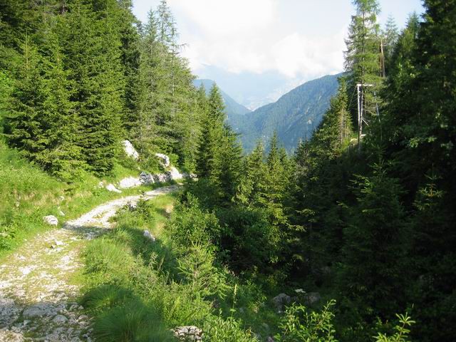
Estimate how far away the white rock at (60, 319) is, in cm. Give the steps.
Endpoints: (52, 319), (67, 319)
True size ~ 35.4 cm
Apparent size = 67 - 52 = 15 px
Focal length ~ 280 px
Distance = focal length * true size / apparent size = 280 * 35.4 / 15 = 660.8 cm
